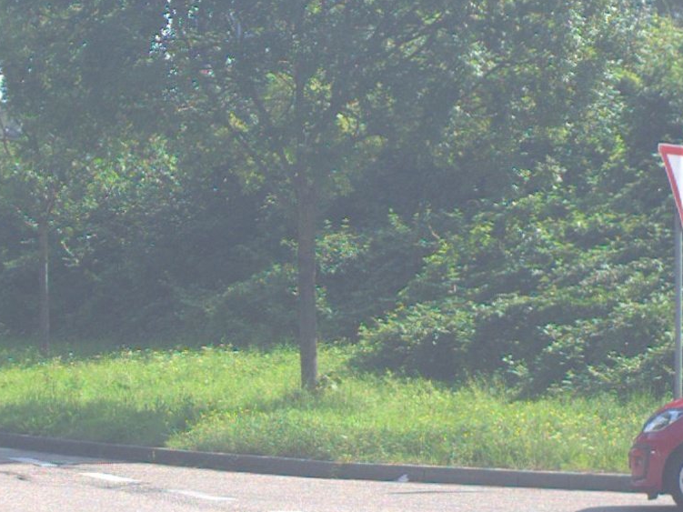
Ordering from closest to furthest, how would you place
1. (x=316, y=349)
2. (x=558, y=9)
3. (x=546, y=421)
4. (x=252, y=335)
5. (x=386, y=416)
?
(x=546, y=421) < (x=386, y=416) < (x=558, y=9) < (x=316, y=349) < (x=252, y=335)

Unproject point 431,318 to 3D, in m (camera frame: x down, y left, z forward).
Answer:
(0.78, -1.12, 38.91)

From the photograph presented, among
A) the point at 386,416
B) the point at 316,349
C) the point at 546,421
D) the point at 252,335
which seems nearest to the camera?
the point at 546,421

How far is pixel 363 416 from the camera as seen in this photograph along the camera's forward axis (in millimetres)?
30260

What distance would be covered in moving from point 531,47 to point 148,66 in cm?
429

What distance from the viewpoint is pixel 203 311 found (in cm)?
5298

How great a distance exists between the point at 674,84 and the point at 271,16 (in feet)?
30.8

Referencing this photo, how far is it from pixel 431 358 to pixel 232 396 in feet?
8.83

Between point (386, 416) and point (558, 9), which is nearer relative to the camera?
point (386, 416)

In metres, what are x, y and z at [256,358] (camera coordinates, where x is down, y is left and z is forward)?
(1.39, 1.15, 42.42)

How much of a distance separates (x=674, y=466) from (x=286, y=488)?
385cm

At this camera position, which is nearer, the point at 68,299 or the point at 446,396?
the point at 446,396

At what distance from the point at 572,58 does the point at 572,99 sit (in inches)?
45.2

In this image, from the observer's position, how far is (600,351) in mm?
34342

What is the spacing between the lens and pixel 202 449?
31324 millimetres

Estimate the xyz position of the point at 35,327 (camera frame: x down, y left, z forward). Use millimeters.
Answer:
(1342, 5749, 58354)

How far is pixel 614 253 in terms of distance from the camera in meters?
38.4

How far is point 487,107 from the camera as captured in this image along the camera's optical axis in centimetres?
3477

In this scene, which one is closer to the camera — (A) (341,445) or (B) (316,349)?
(A) (341,445)

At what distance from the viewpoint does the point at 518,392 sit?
35.0 m

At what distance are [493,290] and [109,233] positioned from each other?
63.7 ft

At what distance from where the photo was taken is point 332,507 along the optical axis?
77.5 feet

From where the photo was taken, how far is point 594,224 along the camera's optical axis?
130 ft
